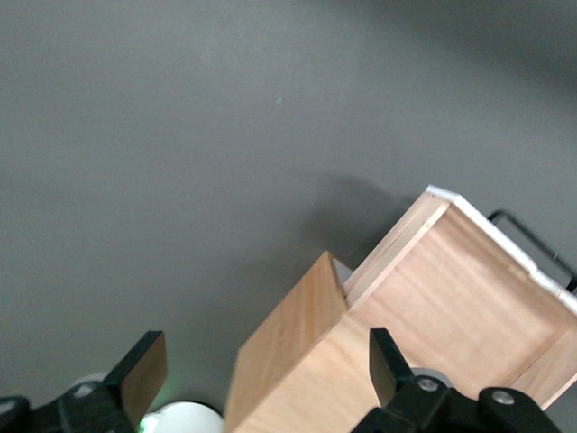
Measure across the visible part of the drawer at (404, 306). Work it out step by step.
True size ≈ 45.5 cm
Edges: (260, 324), (559, 288)
Size in the image = √((559 − 260)² + (324 − 288)²) = 301 px
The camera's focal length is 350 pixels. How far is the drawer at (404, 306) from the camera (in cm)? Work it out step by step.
Depth = focal length × true size / size in the image = 350 × 45.5 / 301 = 52.9 cm
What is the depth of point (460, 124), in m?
0.539
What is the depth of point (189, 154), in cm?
55.7
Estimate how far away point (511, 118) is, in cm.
53.6
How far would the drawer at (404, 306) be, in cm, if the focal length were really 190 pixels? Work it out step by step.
Depth = focal length × true size / size in the image = 190 × 45.5 / 301 = 28.7 cm
